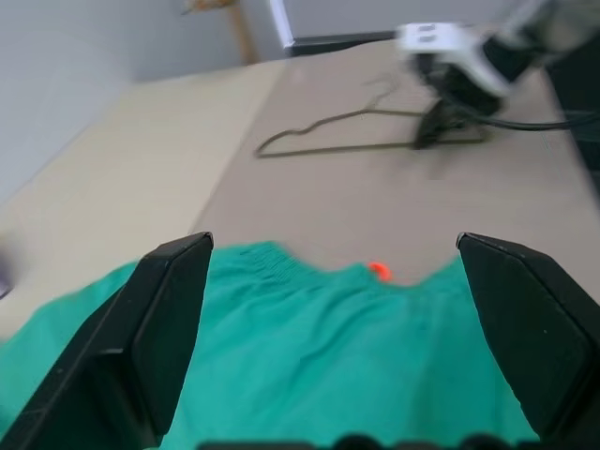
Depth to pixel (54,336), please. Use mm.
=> 326mm
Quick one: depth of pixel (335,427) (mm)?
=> 211mm
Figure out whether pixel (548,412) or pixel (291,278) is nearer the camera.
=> pixel (548,412)
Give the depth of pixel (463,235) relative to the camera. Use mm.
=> 103mm
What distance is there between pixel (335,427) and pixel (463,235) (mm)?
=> 158mm
